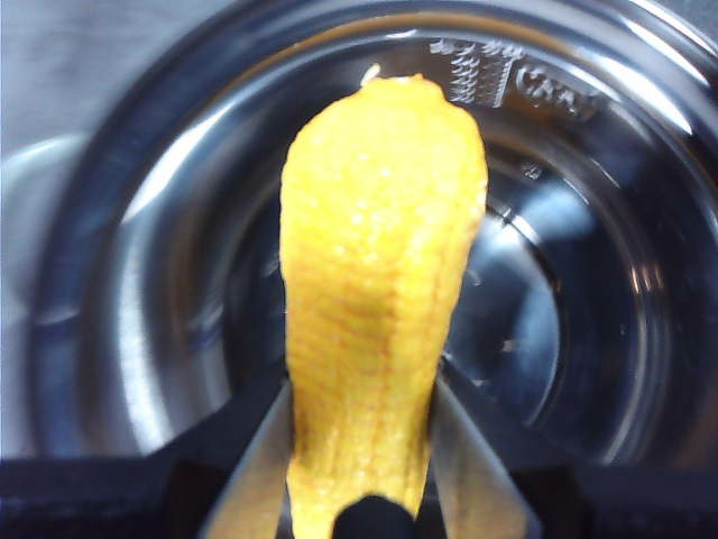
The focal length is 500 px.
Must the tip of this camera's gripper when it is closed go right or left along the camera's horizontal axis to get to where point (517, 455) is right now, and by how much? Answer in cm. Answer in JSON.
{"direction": "right", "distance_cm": 2.4}

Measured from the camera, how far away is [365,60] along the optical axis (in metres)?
0.18

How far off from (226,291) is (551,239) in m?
0.14

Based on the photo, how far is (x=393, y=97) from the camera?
99mm

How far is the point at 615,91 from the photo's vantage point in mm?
173

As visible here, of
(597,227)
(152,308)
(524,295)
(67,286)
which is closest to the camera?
(67,286)

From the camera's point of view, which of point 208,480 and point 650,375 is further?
point 650,375

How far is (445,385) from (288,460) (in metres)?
0.04

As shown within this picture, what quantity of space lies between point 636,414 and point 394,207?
0.548 feet

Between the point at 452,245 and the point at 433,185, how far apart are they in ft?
0.04

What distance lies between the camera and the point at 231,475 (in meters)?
0.08

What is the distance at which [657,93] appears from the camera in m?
0.17

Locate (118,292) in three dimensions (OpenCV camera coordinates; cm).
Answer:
(-8.7, 0.9, 17.7)

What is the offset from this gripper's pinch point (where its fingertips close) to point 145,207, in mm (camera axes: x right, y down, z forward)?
(-79, -51, 54)

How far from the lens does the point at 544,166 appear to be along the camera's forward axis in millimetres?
213

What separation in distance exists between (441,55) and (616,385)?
150mm

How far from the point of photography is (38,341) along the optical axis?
6.33 inches

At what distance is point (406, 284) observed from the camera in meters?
0.10

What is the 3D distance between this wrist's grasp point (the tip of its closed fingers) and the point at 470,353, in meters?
0.12

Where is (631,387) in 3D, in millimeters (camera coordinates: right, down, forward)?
(107, 49, 207)

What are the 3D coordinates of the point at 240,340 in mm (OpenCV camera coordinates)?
(-55, 31, 218)

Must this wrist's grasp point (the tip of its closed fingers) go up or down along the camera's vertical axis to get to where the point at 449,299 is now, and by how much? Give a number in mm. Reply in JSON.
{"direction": "up", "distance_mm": 23}

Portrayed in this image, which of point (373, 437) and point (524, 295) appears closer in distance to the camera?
point (373, 437)

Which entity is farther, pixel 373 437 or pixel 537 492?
pixel 373 437

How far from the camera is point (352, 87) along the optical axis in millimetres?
190

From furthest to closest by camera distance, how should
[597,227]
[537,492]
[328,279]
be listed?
[597,227], [328,279], [537,492]

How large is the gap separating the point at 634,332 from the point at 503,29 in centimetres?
13.0
